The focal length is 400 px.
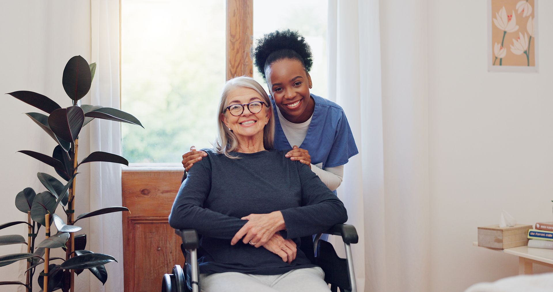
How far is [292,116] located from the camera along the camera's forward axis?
6.15ft

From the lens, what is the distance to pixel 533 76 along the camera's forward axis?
2.55 m

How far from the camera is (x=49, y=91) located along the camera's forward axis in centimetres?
210

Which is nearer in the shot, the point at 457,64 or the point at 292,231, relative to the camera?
the point at 292,231

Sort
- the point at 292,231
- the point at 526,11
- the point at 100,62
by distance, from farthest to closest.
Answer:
the point at 526,11
the point at 100,62
the point at 292,231

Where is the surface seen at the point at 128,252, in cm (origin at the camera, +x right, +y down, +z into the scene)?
(-85, 61, 226)

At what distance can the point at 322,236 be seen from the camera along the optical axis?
1924 millimetres

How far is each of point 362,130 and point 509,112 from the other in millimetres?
997

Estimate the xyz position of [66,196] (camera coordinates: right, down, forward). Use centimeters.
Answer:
(-95, 23, 179)

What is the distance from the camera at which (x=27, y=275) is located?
1.66m

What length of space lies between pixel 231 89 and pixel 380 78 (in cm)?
103

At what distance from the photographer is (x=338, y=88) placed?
7.58 ft

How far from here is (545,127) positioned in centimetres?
255

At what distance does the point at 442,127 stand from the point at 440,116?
0.24 feet

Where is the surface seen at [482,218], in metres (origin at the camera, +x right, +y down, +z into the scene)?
(1.29, 0.45, 2.48)

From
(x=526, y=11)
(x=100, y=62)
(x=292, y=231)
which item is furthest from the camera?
(x=526, y=11)

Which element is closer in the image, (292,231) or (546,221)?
(292,231)

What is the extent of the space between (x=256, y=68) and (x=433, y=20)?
122 centimetres

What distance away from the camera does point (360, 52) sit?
2334 mm

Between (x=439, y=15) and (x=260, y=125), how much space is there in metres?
1.53

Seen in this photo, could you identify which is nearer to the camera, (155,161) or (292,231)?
(292,231)

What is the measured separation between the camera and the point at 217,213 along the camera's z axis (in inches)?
55.4

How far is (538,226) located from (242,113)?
1.60 meters
